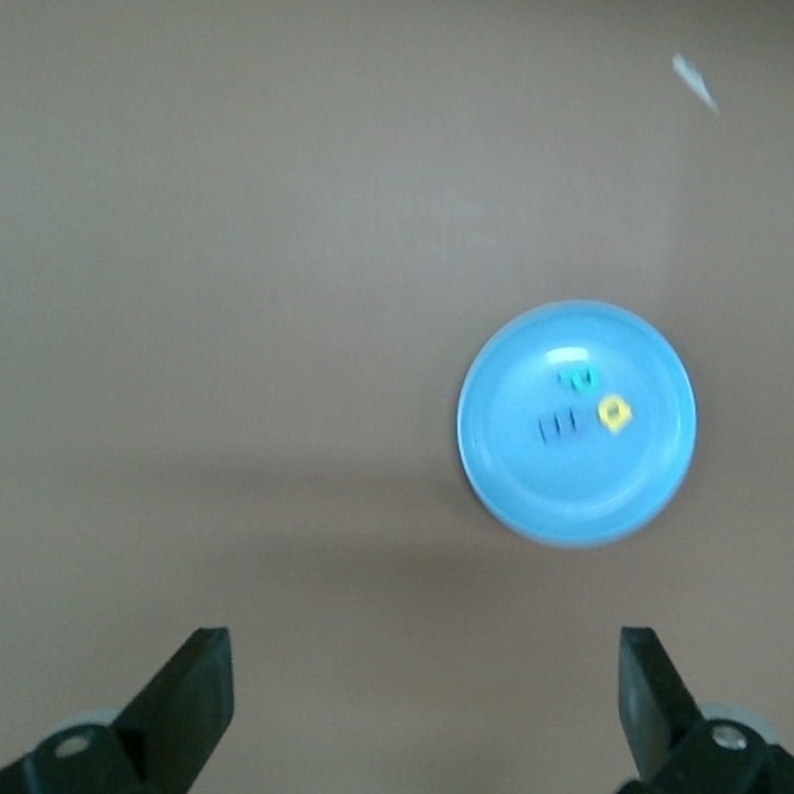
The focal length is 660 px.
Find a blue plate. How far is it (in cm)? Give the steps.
Position in the image: (575, 412)
Opposite edges: (576, 301), (576, 546)
Size in the image = 546 - 301 = 245 px
True size ~ 20.1 cm
Depth = focal length * true size / size in the image = 660 * 20.1 / 245 = 54.1 cm
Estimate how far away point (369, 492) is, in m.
0.551
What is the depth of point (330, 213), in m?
0.528
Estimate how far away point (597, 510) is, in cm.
55.7
